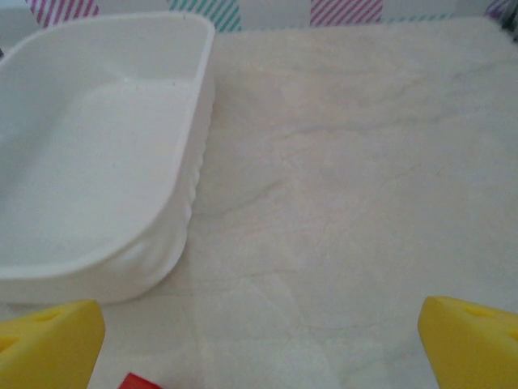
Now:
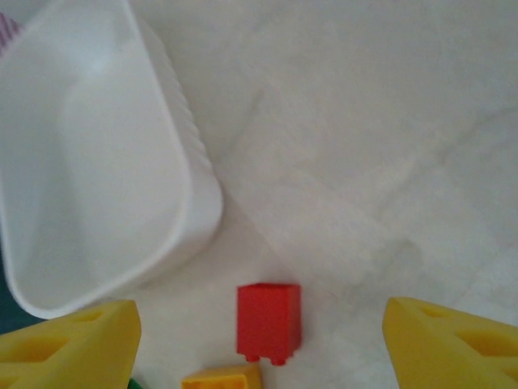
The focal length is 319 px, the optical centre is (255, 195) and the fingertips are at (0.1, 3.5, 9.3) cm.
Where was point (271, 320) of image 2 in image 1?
out of view
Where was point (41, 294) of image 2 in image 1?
out of view
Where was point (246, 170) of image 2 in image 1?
[222, 244]
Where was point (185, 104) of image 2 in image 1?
[202, 152]
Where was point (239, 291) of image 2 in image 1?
[130, 377]
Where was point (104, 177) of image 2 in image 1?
[74, 170]
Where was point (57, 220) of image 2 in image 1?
out of view
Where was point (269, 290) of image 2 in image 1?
out of view
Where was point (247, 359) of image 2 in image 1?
out of view
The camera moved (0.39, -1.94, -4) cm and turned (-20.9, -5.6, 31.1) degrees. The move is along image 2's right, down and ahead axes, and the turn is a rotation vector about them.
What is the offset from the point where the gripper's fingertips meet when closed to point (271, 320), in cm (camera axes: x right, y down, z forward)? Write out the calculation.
In image 1: out of view, so can't triangulate
Estimated depth ≈ 18.0 cm
Right of the camera = (x - centre x) * depth / focal length = (271 - 255) * 18.0 / 319 = 0.9 cm
Down from the camera = (y - centre y) * depth / focal length = (320 - 195) * 18.0 / 319 = 7.1 cm
From the fingertips = (right, down, depth) - fingertips = (0.9, 7.1, 18.0) - (0.1, 3.5, 9.3) = (0.8, 3.6, 8.7) cm
Is that point where the fingertips would close? no
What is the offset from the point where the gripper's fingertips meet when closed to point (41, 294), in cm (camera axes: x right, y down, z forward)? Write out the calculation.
In image 1: out of view, so can't triangulate
Estimated depth ≈ 22.2 cm
Right of the camera ≈ -15.1 cm
Down from the camera ≈ 7.0 cm
From the fingertips = (right, down, depth) - fingertips = (-15.1, 7.0, 22.2) - (0.1, 3.5, 9.3) = (-15.2, 3.5, 12.9) cm
Is that point where the fingertips would close? no
